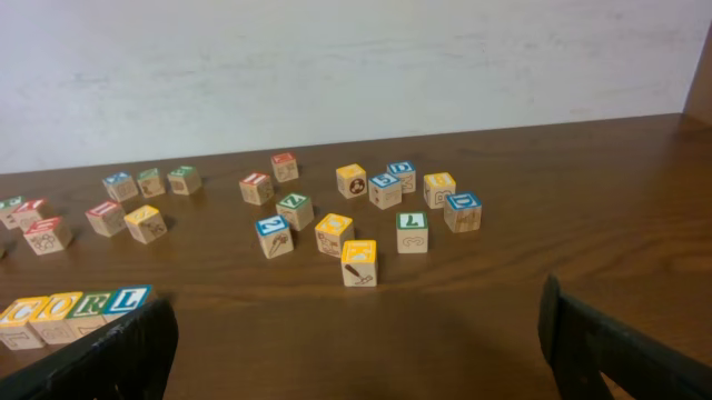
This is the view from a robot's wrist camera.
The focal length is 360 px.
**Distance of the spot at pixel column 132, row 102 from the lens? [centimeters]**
57.9

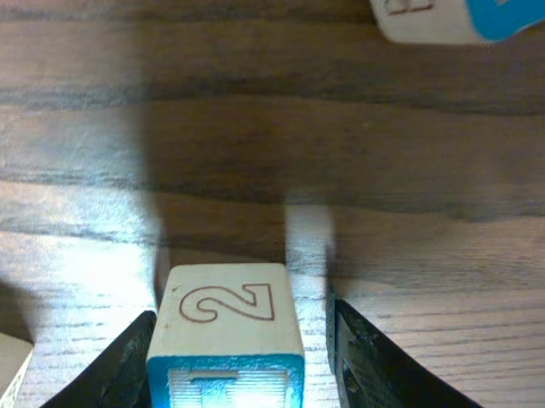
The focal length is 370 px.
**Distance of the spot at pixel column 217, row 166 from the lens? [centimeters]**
8.4

